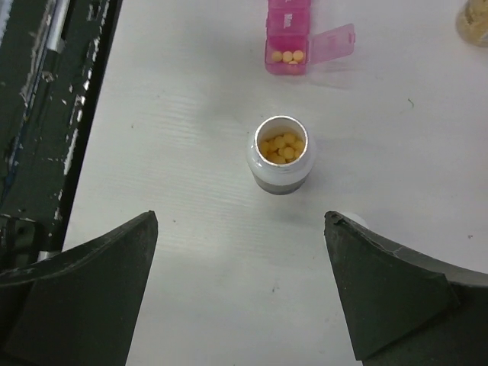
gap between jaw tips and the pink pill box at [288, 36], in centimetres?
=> 20.0 cm
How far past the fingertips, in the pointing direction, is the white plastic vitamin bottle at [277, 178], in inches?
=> 1.9 in
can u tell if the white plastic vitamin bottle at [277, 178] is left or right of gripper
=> Right
